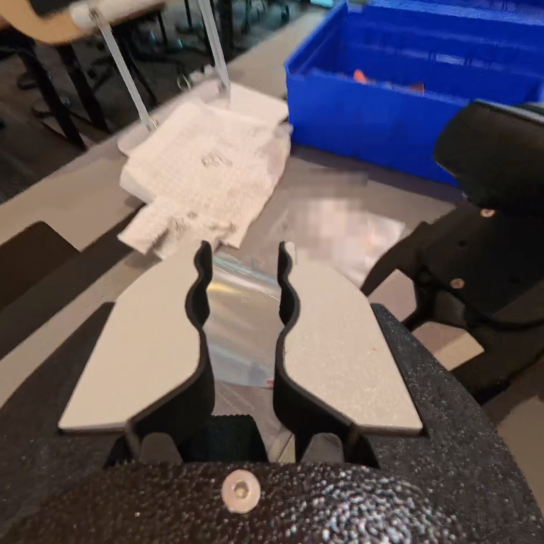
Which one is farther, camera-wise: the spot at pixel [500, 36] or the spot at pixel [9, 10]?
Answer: The farther one is the spot at pixel [500, 36].
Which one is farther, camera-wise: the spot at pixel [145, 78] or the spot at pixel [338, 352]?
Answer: The farther one is the spot at pixel [145, 78].
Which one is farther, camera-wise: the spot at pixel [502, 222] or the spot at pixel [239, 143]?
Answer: The farther one is the spot at pixel [239, 143].
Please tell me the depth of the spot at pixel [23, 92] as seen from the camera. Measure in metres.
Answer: 2.066m from the camera.
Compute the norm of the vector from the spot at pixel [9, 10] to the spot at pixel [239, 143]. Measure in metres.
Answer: 0.250m or so.
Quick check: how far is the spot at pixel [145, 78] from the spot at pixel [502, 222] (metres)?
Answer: The distance is about 2.541m.
